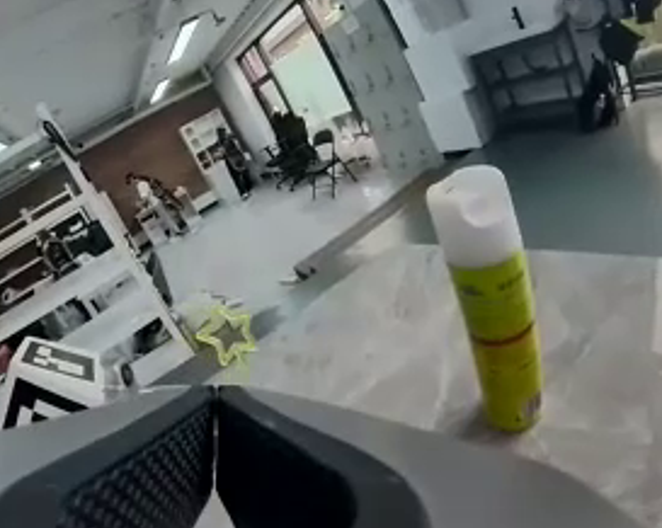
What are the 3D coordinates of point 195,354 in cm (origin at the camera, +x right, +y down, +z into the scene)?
(-78.2, 56.4, 207.2)

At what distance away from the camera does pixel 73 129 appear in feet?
12.575

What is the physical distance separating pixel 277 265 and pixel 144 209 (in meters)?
2.476

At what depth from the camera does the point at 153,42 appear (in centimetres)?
321.7

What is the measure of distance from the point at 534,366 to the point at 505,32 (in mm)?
3263

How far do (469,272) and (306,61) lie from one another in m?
4.944

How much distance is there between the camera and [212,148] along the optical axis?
4680 millimetres

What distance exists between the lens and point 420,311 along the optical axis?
540 mm

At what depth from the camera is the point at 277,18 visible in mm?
4088

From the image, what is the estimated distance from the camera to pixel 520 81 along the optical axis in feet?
9.065

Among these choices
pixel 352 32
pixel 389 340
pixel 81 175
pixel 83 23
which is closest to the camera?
pixel 389 340

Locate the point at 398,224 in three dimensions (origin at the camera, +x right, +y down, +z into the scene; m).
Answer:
(0.475, -0.272, 2.614)

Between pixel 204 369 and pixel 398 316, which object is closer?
pixel 398 316

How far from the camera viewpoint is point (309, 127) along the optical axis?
4835 mm

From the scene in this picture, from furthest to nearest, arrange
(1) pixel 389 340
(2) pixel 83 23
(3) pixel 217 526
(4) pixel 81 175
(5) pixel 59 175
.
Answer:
(5) pixel 59 175 > (2) pixel 83 23 > (4) pixel 81 175 > (1) pixel 389 340 > (3) pixel 217 526

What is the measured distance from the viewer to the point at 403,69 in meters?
3.134

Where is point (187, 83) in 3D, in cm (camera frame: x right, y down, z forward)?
(-192.8, -256.6, 447.0)

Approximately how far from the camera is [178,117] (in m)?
4.468

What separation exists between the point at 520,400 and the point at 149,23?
4118mm

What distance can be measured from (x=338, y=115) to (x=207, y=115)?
1855 millimetres

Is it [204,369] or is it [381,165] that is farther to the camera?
[381,165]

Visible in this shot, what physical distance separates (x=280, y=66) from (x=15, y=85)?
3.313m

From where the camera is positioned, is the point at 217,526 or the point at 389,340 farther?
the point at 389,340
